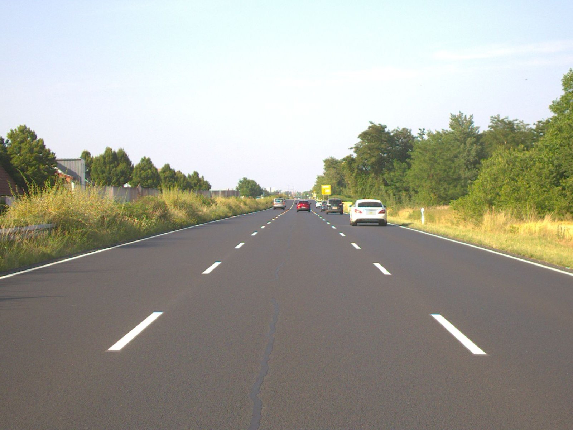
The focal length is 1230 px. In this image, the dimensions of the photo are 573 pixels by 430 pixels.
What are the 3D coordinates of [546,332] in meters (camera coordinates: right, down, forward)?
(2.86, 1.29, 13.46)

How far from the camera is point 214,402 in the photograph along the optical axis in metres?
8.96

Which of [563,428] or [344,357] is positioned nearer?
[563,428]

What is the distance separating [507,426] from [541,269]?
17.8 meters

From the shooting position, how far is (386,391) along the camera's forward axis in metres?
9.53

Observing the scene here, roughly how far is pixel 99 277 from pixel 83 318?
23.7 ft

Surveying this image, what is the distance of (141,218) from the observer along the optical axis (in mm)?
44185

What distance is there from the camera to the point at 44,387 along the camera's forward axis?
9538 mm

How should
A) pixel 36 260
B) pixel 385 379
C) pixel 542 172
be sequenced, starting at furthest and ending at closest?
pixel 542 172, pixel 36 260, pixel 385 379

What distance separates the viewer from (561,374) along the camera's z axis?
409 inches

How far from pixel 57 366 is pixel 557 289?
442 inches

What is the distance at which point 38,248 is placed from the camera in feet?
89.8

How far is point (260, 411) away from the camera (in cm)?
864

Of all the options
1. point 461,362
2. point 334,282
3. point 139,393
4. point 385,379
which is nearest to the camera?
point 139,393

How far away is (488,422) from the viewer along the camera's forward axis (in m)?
8.19

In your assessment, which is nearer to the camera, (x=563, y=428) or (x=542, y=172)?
(x=563, y=428)

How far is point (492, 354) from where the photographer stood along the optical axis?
11.8 m

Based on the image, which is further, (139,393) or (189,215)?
(189,215)

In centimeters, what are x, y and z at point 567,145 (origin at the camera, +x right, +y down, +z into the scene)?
(1802, -441, 7841)

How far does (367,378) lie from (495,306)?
7264 millimetres

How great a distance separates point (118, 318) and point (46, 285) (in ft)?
17.9

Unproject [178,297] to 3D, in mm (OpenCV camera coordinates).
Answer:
(-1571, 1192, 17925)

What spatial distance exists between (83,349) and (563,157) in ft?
228
